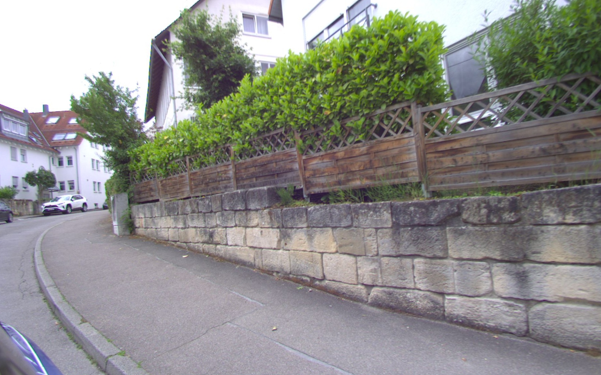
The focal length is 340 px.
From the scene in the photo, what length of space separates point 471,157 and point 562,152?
2.30 ft

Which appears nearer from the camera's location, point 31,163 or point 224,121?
point 224,121

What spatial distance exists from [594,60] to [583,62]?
0.29ft

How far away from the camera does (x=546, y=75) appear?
10.6 ft

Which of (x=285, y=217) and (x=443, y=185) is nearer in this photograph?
(x=443, y=185)

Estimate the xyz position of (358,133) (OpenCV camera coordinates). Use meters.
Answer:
(0.72, -0.65, 4.15)

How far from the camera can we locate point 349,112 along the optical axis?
426cm

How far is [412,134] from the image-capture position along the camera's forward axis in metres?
3.69

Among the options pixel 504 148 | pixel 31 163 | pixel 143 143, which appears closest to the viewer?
pixel 504 148

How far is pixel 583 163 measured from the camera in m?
2.81

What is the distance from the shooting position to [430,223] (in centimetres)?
310

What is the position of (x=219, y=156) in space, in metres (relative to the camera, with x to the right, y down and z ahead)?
(-1.59, -0.59, 6.56)

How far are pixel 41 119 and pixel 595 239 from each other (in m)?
53.6

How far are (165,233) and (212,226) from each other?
2.21m

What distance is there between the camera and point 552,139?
292 cm

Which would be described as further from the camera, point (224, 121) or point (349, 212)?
point (224, 121)

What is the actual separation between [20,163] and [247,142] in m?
37.4

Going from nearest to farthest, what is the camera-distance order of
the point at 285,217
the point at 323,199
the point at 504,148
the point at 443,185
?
the point at 504,148
the point at 443,185
the point at 285,217
the point at 323,199

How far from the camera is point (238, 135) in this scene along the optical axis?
19.1 feet

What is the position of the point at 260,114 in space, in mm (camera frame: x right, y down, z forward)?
(-653, -1164, 5466)

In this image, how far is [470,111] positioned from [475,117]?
8 cm

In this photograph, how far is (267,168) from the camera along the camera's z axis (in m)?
5.38

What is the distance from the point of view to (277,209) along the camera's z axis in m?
4.53
